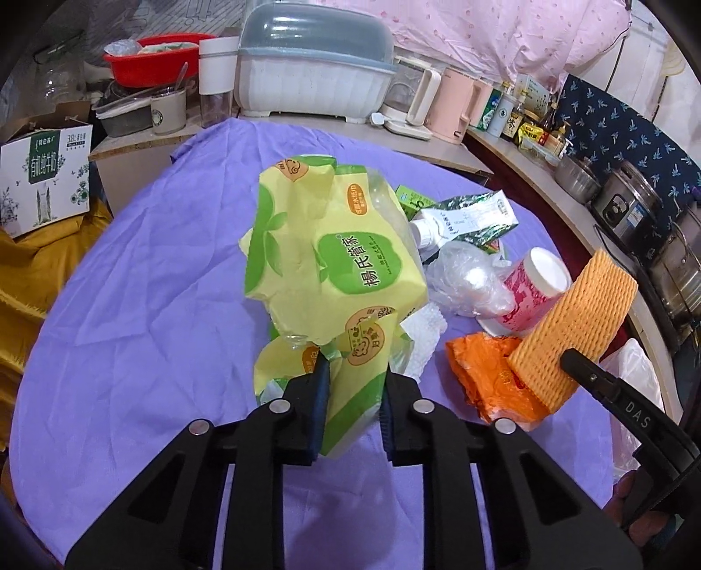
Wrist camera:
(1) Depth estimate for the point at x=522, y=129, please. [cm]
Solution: The point at x=522, y=129 has a depth from the camera of 79.9 cm.
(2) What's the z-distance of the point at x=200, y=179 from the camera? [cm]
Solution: In this image, the depth of the point at x=200, y=179 is roughly 27.5 cm.
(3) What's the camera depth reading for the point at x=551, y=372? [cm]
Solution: The range from the camera to the point at x=551, y=372 is 15.3 cm.
